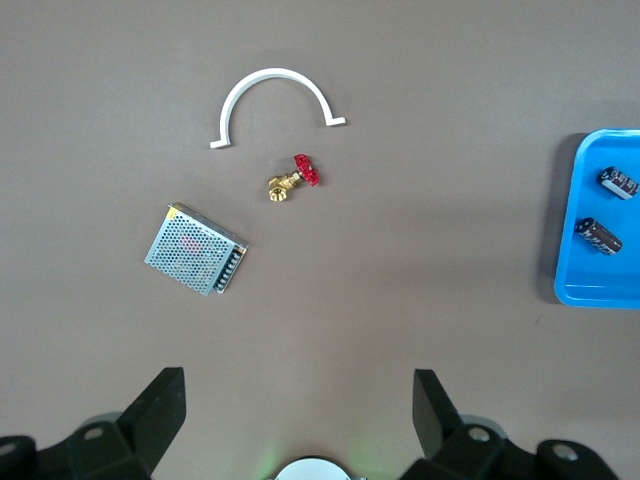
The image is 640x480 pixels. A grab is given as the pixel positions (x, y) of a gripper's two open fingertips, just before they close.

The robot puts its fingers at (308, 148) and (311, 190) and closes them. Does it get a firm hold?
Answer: Yes

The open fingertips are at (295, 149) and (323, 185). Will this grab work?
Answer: Yes

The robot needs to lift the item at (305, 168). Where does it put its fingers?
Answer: [[296, 175], [318, 162]]

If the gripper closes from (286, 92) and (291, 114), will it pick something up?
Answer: No

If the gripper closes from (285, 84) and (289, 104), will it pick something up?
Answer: No

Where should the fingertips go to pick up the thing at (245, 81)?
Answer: [[265, 64], [269, 86]]

